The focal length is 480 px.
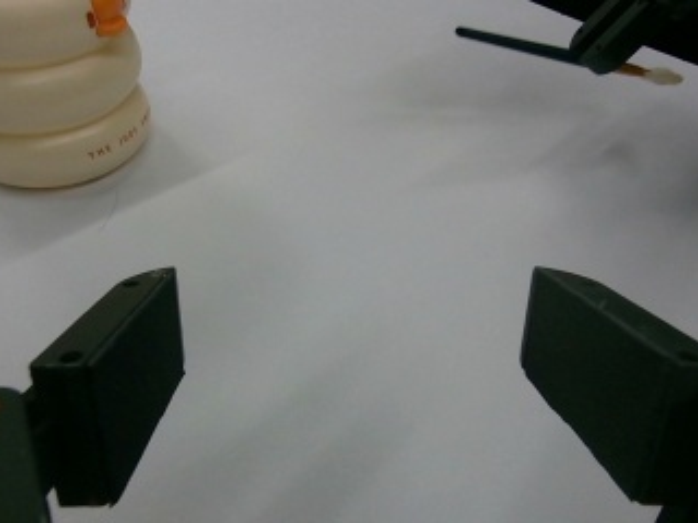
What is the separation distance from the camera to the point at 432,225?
0.262 meters

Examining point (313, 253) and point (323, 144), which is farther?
point (323, 144)

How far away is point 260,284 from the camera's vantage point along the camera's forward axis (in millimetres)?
214

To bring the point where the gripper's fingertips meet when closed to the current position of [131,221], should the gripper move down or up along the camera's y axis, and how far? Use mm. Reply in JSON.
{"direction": "up", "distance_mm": 27}

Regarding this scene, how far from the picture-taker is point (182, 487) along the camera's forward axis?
0.498 ft

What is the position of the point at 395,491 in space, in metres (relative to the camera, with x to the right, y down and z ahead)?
(0.016, 0.080, 0.165)

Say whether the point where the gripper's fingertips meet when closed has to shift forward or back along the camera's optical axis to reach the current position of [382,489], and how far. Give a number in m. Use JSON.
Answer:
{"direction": "forward", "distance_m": 0.050}

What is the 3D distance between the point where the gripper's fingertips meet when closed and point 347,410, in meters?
0.084

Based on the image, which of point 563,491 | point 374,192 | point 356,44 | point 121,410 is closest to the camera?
point 121,410

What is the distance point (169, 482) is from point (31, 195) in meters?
0.163

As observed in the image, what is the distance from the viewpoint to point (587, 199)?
0.303 m

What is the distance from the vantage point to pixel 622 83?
421 millimetres

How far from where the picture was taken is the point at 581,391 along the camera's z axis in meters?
0.086

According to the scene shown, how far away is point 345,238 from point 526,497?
13.6cm

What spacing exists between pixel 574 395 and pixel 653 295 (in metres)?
0.203

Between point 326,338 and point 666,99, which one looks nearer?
point 326,338

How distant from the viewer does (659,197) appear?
316mm

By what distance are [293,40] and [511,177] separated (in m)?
0.214

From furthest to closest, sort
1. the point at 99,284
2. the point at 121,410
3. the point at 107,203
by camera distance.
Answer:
the point at 107,203
the point at 99,284
the point at 121,410

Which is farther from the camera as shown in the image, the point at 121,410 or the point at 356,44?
the point at 356,44

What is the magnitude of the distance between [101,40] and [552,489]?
0.256m

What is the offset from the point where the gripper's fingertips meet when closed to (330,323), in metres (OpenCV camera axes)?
(-0.010, 0.019, 0.092)

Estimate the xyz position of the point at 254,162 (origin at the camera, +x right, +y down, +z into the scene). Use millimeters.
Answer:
(-56, -58, 273)

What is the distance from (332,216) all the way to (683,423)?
0.647 feet

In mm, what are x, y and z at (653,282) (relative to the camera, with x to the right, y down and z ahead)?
(161, 11, 261)

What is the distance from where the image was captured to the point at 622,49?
0.280 metres

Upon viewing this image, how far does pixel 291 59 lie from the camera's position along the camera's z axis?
1.195 feet
